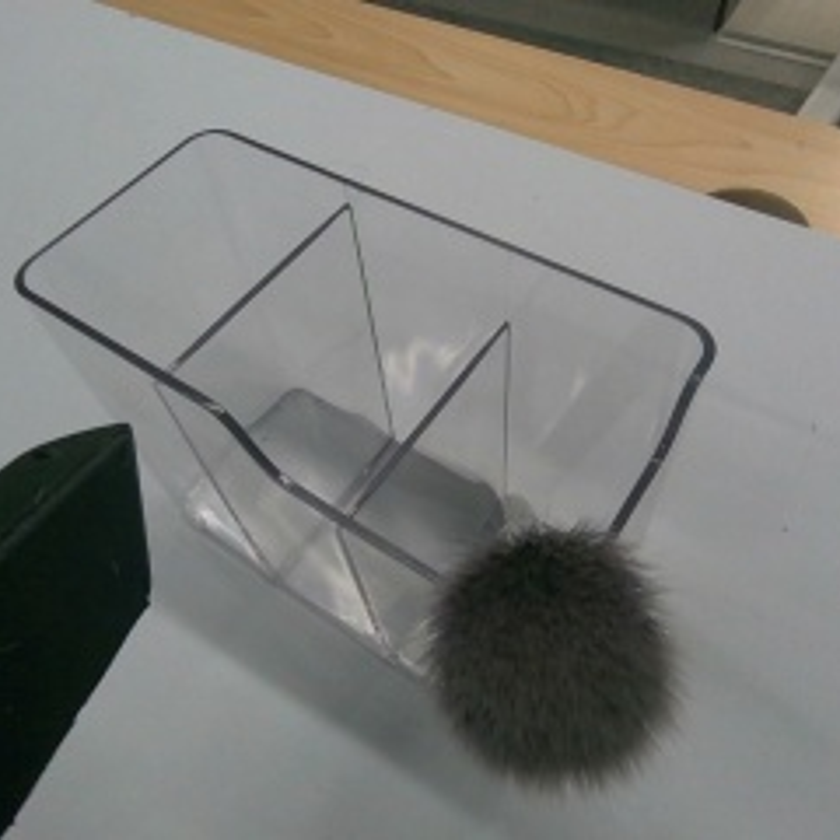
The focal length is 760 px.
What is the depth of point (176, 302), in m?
0.19
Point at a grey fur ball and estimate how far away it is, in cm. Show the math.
Position in the image: (551, 645)
Edge pixels: (554, 530), (554, 785)
Span in the image = 785 - 530 = 255 px
Real span ≈ 2.6 cm
Depth = focal length × real span / span in the image = 760 × 2.6 / 255 = 7.7 cm
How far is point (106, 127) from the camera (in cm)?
36.1
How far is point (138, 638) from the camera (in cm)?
21.5
